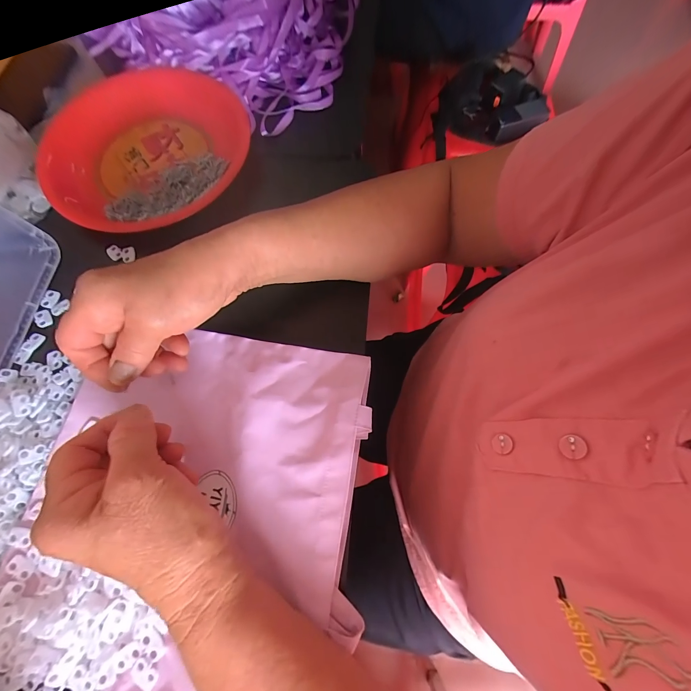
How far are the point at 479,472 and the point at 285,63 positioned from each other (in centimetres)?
50.6

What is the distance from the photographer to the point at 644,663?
12.9cm

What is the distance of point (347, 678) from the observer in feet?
0.601

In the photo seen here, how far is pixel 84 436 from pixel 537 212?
33.5 cm

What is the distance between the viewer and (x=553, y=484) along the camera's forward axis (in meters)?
0.171

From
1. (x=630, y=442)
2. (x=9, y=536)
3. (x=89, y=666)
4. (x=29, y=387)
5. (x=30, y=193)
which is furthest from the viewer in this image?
(x=30, y=193)

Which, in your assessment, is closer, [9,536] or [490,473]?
[490,473]

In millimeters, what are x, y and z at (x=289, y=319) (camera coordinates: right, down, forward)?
(-56, -26, 310)

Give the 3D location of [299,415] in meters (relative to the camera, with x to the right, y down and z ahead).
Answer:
(-0.037, 0.057, 0.254)

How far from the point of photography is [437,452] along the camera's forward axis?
0.271 meters

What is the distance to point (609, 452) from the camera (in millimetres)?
158

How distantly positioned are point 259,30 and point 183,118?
0.133m

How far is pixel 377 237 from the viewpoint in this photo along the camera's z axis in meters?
0.263

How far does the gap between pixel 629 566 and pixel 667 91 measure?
0.224 m

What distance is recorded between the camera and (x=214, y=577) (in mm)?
169

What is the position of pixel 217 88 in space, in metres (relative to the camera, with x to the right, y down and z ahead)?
(-0.153, -0.306, 0.372)

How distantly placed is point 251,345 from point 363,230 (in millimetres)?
140

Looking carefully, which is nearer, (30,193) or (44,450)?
(44,450)

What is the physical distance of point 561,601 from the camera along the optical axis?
14.7cm

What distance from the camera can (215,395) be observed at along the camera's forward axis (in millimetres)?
274

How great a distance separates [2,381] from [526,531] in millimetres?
425

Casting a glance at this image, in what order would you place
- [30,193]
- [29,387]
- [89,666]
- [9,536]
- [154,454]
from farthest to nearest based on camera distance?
1. [30,193]
2. [29,387]
3. [9,536]
4. [89,666]
5. [154,454]
